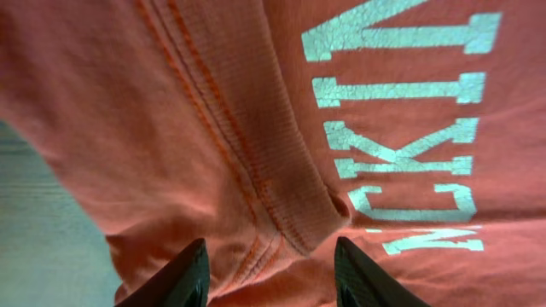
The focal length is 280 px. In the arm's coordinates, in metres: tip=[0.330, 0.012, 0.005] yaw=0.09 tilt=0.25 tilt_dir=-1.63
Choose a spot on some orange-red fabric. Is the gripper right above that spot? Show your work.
Orange-red fabric: at (158, 101)
Spot straight below the gripper: (271, 251)
Offset right in the image: about -0.031 m
Offset up in the image: about 0.051 m
Image right, in the arm's axes = (cos(yaw), sin(yaw)) = (cos(0.09), sin(0.09)) = (0.996, 0.090)
Image up, in the arm's axes = (-sin(yaw), cos(yaw)) = (-0.090, 0.996)
Move = offset right * image right + offset up * image up = -0.031 * (0.996, 0.090) + 0.051 * (-0.090, 0.996) = (-0.035, 0.048) m
Target = tip + move = (0.330, 0.012) + (-0.035, 0.048) = (0.295, 0.060) m
Distance to move = sqrt((-0.035)^2 + 0.048^2) = 0.059 m
Lined up (within 0.02 m)? 0.059 >= 0.02, so no
